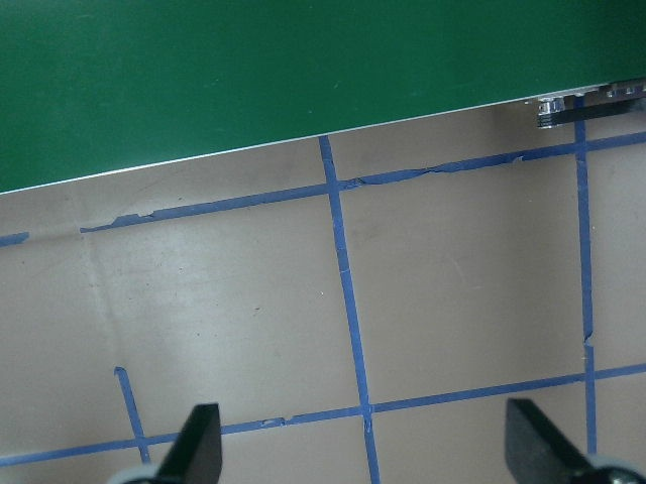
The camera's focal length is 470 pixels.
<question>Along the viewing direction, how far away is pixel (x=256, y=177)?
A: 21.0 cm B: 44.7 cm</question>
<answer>B</answer>
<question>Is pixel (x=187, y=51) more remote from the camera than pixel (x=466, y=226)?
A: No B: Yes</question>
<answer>A</answer>
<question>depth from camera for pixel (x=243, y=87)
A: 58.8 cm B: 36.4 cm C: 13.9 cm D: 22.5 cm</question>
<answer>B</answer>
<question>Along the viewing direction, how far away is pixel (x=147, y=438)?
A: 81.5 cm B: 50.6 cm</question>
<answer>B</answer>
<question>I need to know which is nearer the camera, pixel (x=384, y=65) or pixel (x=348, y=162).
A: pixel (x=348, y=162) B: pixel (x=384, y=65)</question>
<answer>B</answer>
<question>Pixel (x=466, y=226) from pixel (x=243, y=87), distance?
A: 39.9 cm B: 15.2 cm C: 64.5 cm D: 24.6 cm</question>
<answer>D</answer>
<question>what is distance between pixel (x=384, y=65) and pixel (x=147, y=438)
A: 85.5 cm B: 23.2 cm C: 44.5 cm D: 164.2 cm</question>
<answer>C</answer>
